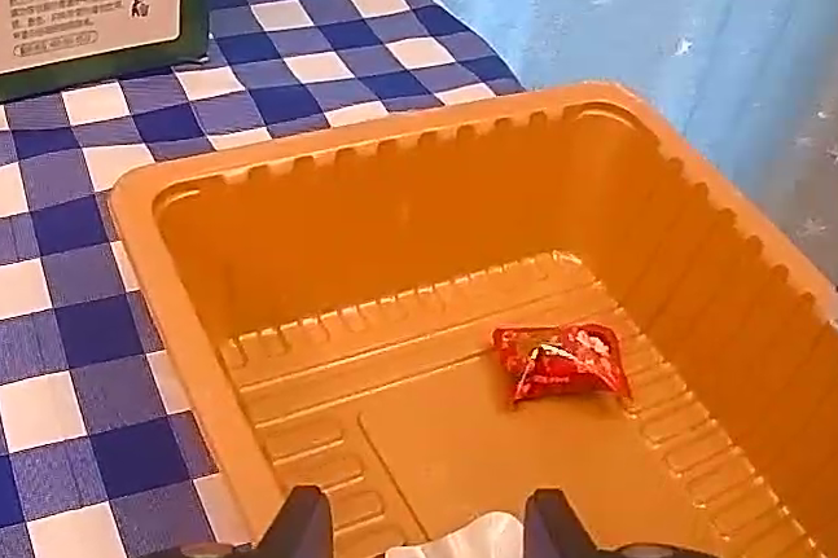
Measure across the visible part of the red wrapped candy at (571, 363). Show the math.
Actual span ≈ 4.4 cm
Edges: (501, 366), (621, 361)
Span in pixels = sqrt((621 - 501)^2 + (366 - 361)^2) = 120 px
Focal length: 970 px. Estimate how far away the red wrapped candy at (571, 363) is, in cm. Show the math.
Depth = focal length * actual span / span in pixels = 970 * 4.4 / 120 = 35.6 cm
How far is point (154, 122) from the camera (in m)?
0.418
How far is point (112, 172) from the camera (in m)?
0.383
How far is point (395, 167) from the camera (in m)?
0.342
